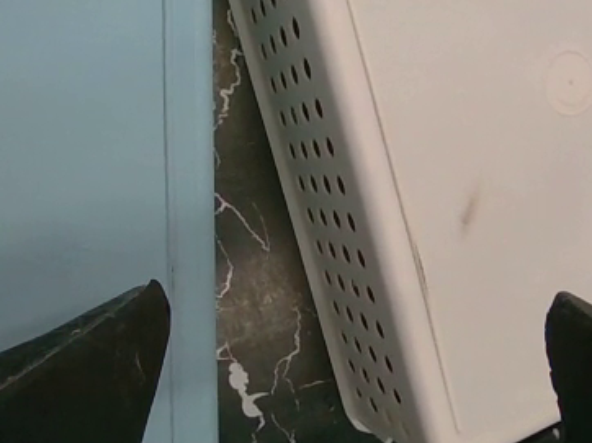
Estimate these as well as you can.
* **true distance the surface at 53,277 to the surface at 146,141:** 4.8 cm
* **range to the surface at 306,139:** 25.9 cm
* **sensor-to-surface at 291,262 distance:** 30.2 cm
